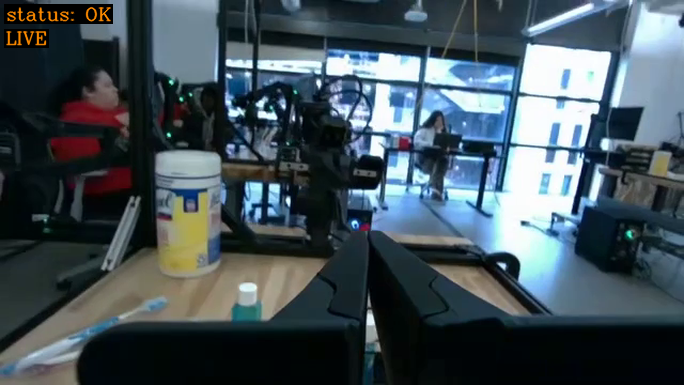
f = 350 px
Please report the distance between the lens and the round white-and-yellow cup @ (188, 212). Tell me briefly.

Depth: 574 mm.

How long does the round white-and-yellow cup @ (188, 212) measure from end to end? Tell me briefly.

About 214 mm.

